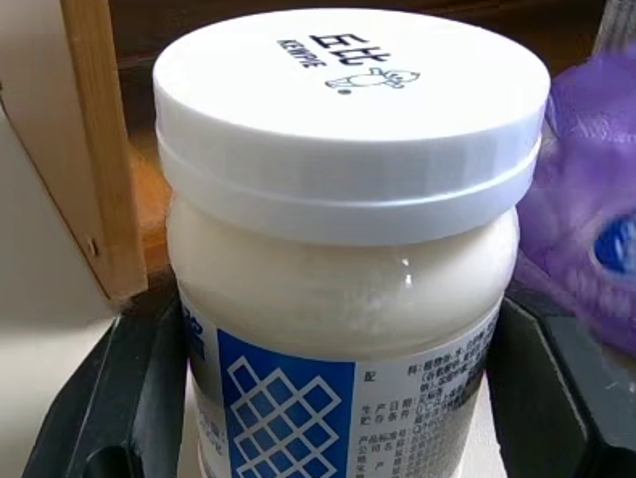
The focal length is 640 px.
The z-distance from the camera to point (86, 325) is 18 cm.
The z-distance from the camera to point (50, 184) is 22 cm.
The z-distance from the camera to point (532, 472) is 8 cm.
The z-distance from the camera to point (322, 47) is 9 cm.
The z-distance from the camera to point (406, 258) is 7 cm.
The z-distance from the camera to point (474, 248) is 8 cm.
